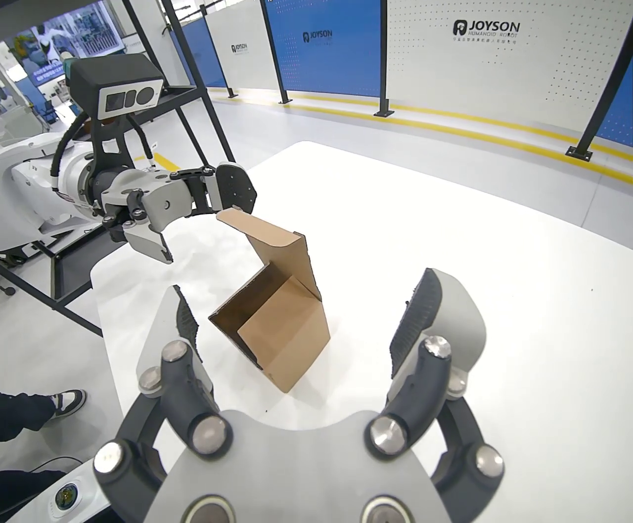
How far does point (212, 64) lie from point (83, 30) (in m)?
1.748

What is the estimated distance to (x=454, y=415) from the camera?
0.250ft

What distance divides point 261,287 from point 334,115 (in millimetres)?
2737

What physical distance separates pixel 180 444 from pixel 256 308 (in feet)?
0.523

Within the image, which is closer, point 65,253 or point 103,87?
point 103,87

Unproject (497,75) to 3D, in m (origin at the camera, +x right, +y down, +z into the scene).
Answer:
(1.309, -1.299, 1.521)

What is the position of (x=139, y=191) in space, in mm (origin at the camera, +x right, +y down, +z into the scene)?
(-150, -60, 204)

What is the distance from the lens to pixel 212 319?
22.2cm

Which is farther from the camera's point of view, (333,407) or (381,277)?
(381,277)

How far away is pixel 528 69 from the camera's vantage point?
54.12 inches

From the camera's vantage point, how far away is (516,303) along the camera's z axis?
27.0 centimetres

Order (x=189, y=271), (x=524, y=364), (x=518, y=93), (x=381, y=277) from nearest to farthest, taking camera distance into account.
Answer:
(x=524, y=364) < (x=381, y=277) < (x=189, y=271) < (x=518, y=93)

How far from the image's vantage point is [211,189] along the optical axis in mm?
255

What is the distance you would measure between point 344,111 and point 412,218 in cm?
253.3

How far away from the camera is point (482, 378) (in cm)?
23.1

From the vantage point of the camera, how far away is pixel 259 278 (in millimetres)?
234

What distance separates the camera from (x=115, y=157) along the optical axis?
9.41 inches

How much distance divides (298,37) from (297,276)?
3.326 metres

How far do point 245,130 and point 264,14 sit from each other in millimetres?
1394

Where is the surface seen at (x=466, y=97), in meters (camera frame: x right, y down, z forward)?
(1.212, -1.272, 1.748)

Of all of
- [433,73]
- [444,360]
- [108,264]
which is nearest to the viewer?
[444,360]

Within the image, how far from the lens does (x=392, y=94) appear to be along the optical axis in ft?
7.082

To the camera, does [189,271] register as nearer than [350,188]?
Yes
